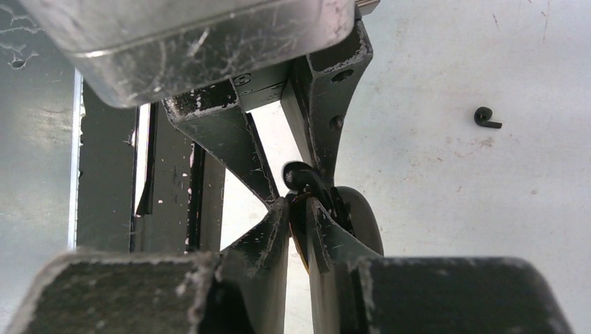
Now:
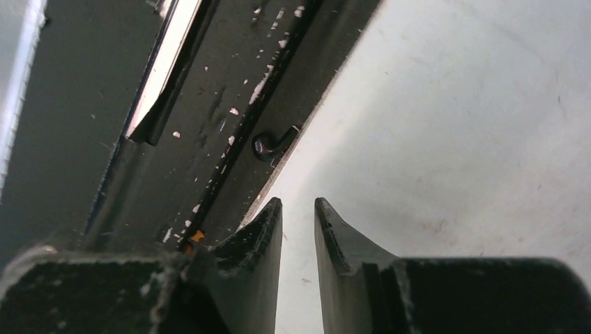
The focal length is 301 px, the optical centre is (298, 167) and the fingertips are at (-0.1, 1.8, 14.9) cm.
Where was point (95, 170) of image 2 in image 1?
[123, 242]
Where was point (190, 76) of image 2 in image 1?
[156, 168]
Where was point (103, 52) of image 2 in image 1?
[110, 175]
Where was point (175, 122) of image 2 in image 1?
[157, 195]
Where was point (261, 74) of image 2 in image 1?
[189, 149]
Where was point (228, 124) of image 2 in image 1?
[184, 183]
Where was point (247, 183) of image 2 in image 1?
[213, 215]
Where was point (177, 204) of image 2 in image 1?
[174, 243]
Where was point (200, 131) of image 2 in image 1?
[172, 194]
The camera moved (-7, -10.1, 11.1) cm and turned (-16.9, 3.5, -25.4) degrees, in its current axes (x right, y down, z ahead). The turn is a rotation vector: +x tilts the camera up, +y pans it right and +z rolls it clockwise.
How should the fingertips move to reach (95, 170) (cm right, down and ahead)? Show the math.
Match in image 1: (123, 242)
Lens distortion: small
Without the rotation = (123, 242) rotated by (16.9, -3.5, 25.4) degrees = (100, 66)
Parallax in y = 66 - 170 = -104 px
Pixels from centre = 66 - 167 = -101 px
Depth = (focal length × move down - pixels from centre × move ahead) / parallax = (301 × (-10.1) - (-101) × 11.1) / (-104) = (-3040.1 - (-1121.1)) / (-104) = -1919 / (-104) = 18.5 cm
Right of the camera = (x - centre x) × depth / focal length = (95 - 298) × 18.5 / 301 = -12.5 cm
Down from the camera = (y - centre y) × depth / focal length = (170 - 167) × 18.5 / 301 = 0.2 cm
From the fingertips = (right, down, depth) - fingertips = (-12.5, 0.2, 18.5) - (-0.1, 1.8, 14.9) = (-12.4, -1.6, 3.6) cm
If I closed now, would that point be between the fingertips? no
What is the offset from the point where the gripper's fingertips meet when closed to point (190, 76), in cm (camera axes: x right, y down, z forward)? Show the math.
Match in image 1: (156, 168)
Lens distortion: small
Without the rotation = (156, 168) rotated by (16.9, -3.5, 25.4) degrees = (157, 4)
Parallax in y = 4 - 76 = -72 px
Pixels from centre = 4 - 167 = -163 px
Depth = (focal length × move down - pixels from centre × move ahead) / parallax = (301 × (-10.1) - (-163) × 11.1) / (-72) = (-3040.1 - (-1809.3)) / (-72) = -1230.8 / (-72) = 17.1 cm
Right of the camera = (x - centre x) × depth / focal length = (190 - 298) × 17.1 / 301 = -6.1 cm
Down from the camera = (y - centre y) × depth / focal length = (76 - 167) × 17.1 / 301 = -5.2 cm
From the fingertips = (right, down, depth) - fingertips = (-6.1, -5.2, 17.1) - (-0.1, 1.8, 14.9) = (-6.0, -7.0, 2.2) cm
If I closed now, would that point be between the fingertips? no
